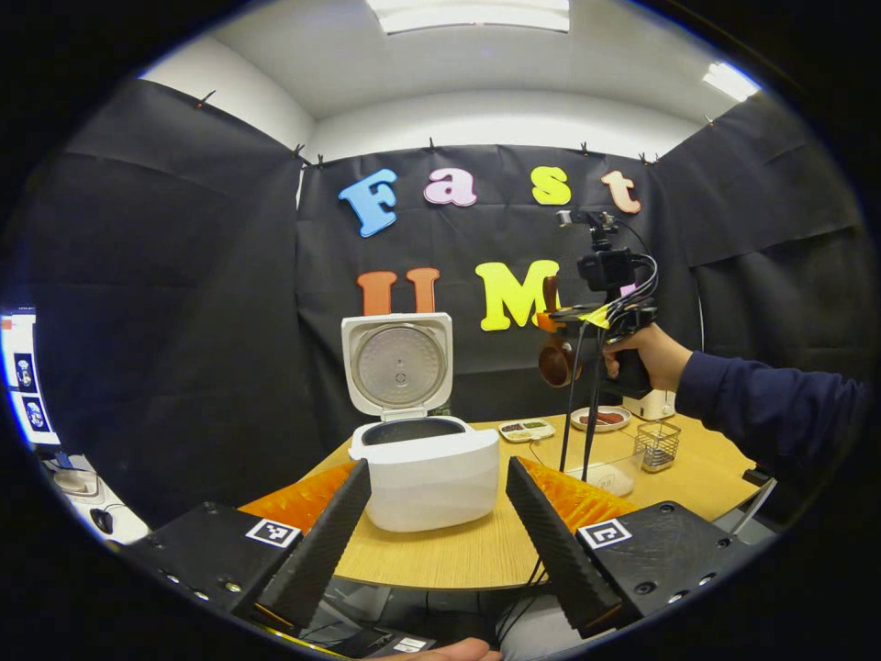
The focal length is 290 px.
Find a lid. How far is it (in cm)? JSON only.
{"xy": [396, 345], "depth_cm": 56.9}
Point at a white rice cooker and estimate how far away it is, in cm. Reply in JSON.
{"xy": [433, 460], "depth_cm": 33.1}
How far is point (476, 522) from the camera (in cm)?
36.8
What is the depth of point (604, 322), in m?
0.329
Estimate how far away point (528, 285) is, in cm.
104.3
